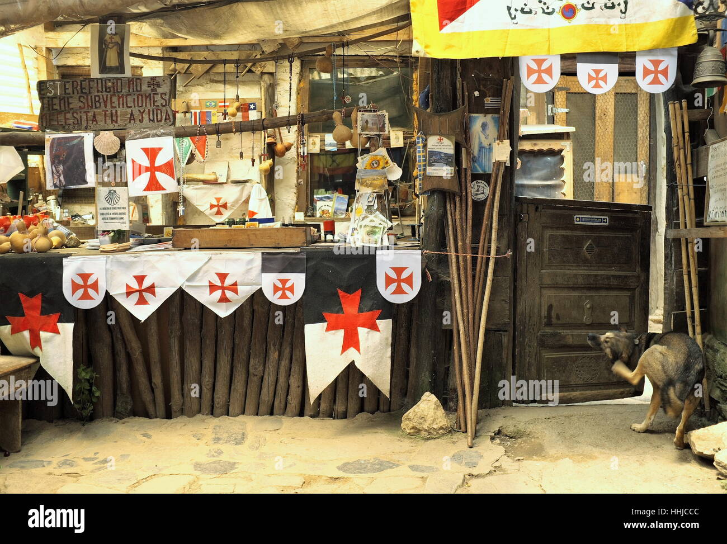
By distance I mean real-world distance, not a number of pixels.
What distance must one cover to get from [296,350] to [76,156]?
2.61m

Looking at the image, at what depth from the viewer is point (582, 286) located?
5.91 metres

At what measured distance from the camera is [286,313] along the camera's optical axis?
18.2 ft

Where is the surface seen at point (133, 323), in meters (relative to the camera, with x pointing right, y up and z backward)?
(-1.97, -0.44, -5.62)

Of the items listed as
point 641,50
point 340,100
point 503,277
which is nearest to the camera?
point 641,50

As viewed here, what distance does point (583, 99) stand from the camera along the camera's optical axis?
10.7 m

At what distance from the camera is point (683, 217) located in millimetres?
5426

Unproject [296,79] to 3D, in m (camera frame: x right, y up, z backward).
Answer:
(-1.02, 2.93, -9.97)

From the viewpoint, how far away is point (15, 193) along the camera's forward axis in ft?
30.0

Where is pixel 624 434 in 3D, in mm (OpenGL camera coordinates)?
(2030, -1259, -5086)

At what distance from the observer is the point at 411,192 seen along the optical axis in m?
9.68

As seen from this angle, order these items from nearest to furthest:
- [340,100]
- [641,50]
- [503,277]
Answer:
[641,50]
[503,277]
[340,100]

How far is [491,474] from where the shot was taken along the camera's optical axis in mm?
4445

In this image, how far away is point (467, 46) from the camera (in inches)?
182

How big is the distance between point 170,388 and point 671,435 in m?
4.13

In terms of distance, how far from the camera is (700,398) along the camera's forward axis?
525cm

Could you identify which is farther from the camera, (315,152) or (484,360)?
(315,152)

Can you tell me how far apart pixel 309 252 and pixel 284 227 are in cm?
48

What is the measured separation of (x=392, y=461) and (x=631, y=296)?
2893mm

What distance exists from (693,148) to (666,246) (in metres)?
0.86

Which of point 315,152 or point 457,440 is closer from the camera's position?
point 457,440

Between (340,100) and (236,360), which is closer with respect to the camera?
(236,360)

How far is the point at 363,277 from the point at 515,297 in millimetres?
1441
